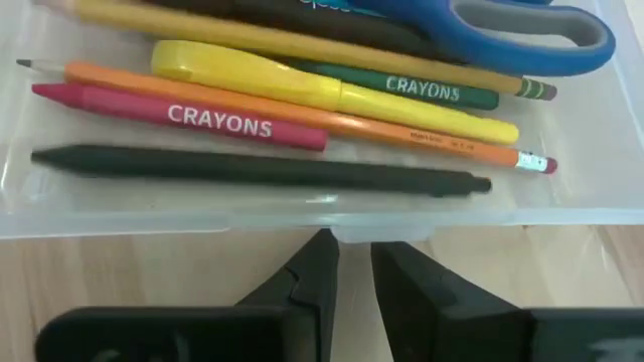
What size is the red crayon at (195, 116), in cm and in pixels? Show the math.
Actual size: about 8.5 cm
Endpoints: (33, 90), (327, 138)
Apparent size = sqrt((327 - 33)^2 + (138 - 90)^2) = 298 px
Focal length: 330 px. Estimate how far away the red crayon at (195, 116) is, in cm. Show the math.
Distance = focal length * actual size / apparent size = 330 * 8.5 / 298 = 9.4 cm
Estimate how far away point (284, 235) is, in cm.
10.5
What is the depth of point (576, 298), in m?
0.124
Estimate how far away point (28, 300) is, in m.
0.088
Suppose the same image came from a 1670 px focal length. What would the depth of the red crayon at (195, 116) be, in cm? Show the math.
Distance = focal length * actual size / apparent size = 1670 * 8.5 / 298 = 47.6 cm
